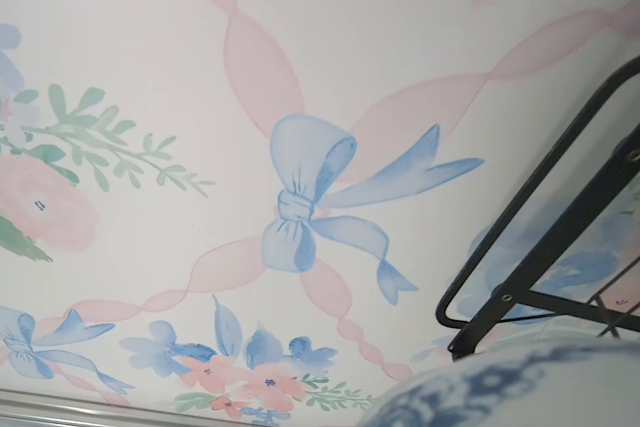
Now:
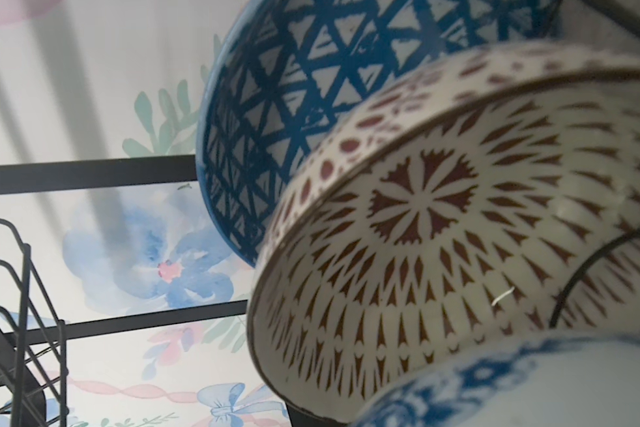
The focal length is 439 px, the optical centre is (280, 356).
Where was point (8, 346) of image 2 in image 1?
[512, 299]
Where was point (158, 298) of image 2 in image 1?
hidden
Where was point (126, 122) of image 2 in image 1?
out of view
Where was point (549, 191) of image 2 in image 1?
out of view
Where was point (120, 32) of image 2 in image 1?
out of view
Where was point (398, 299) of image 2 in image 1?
out of view
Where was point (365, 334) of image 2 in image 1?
out of view
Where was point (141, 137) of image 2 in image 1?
out of view
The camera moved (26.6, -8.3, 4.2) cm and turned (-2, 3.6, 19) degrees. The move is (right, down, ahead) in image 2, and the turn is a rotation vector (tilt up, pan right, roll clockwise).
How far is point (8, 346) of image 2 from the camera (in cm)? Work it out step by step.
In image 1: (512, 299)
Lens distortion: small
Corrected for the turn = (512, 299) rotated by (2, -3.6, -19) degrees = (447, 219)
Shift in x = 447 - 8 = 439 px
Pixels from centre = 447 - 280 = 167 px
Depth = (focal length × move right - pixels from centre × move ahead) / shift = (439 × 26.6 - 167 × 4.2) / 439 = (11677.4 - 701.4) / 439 = 10976 / 439 = 25.0 cm
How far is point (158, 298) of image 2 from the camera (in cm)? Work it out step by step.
In image 1: hidden, so can't triangulate
Depth by eye ≈ 39.6 cm
